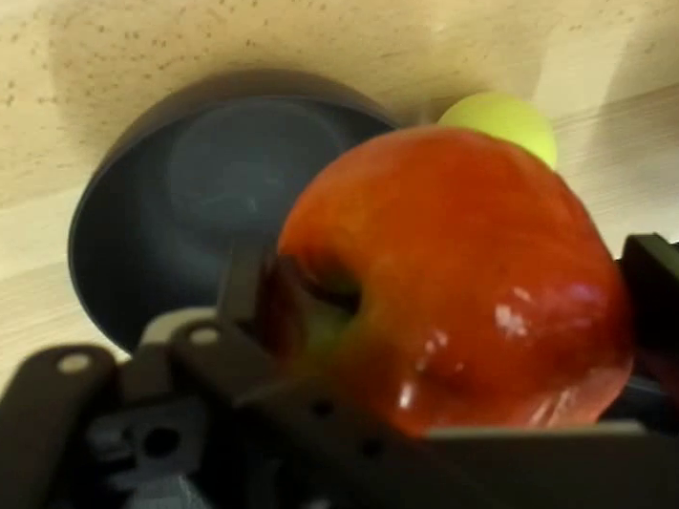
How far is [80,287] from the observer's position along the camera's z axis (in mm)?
301

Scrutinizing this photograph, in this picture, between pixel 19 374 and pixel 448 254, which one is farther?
pixel 448 254

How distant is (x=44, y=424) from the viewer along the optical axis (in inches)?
3.66

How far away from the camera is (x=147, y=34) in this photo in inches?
11.77

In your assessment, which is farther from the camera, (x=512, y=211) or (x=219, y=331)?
(x=512, y=211)

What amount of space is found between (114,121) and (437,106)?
155 millimetres

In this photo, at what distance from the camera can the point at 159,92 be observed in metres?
0.317

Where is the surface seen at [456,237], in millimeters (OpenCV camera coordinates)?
(22, -3, 131)

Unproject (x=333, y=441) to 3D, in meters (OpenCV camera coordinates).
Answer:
(-0.001, 0.022, 0.083)

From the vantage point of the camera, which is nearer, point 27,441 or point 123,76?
point 27,441

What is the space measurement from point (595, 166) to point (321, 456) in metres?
0.350

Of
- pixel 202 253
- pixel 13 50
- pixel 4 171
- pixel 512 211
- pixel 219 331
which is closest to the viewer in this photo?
pixel 219 331

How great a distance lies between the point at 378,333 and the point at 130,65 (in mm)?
225

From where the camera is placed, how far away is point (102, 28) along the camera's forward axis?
29.4 centimetres

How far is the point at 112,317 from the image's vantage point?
322 mm

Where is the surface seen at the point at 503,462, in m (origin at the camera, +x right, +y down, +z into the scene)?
(0.021, 0.026, 0.088)

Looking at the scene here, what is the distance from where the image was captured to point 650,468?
0.088 m

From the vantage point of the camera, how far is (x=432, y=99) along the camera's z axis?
344mm

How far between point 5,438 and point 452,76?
28.7 centimetres

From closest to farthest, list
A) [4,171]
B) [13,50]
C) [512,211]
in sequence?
[512,211]
[13,50]
[4,171]

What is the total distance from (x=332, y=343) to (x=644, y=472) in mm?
63

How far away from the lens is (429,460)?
7.9cm
